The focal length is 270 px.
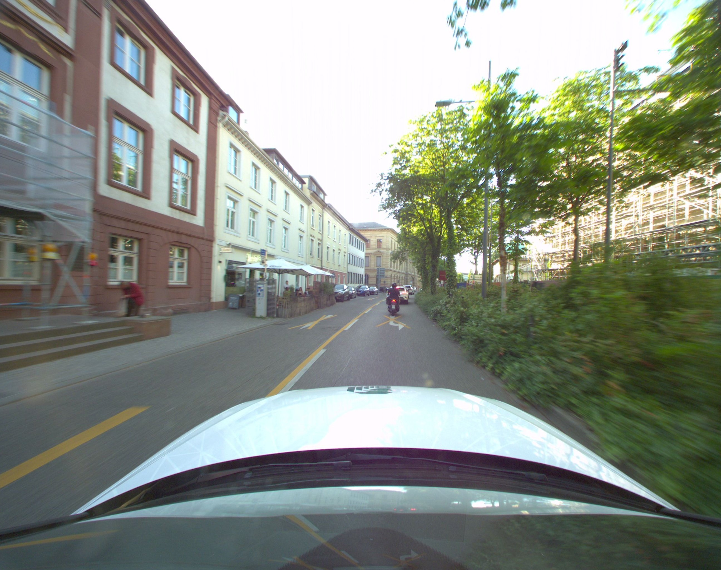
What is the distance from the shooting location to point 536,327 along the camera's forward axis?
466cm

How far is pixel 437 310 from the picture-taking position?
408 inches

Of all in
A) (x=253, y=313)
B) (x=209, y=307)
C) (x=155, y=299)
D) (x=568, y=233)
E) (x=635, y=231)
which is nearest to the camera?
(x=155, y=299)

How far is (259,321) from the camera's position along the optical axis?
37.4 feet

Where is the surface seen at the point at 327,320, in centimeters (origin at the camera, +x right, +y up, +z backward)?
(-174, -166, -1219)

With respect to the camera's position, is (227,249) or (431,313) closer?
(431,313)

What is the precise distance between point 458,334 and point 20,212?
10305mm

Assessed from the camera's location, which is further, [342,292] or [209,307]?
[342,292]

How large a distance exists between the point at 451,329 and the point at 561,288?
284 centimetres

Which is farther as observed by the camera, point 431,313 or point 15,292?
point 431,313

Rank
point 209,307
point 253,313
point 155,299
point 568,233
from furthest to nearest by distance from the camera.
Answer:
point 568,233
point 209,307
point 253,313
point 155,299

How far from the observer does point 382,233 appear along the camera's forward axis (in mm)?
71283

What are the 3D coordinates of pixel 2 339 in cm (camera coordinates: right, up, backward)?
(-657, -101, -488)

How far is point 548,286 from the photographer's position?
739cm

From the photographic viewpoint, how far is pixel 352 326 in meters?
10.3

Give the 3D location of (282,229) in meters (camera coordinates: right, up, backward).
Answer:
(-6.92, 4.45, -22.47)

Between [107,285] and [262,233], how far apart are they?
10937 millimetres

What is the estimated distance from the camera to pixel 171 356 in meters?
5.96

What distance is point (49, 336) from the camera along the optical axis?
5572 mm

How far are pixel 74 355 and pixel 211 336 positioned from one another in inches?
116

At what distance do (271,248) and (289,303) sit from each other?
8680 mm

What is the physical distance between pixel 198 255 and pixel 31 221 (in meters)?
6.40

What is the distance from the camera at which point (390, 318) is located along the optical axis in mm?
12504
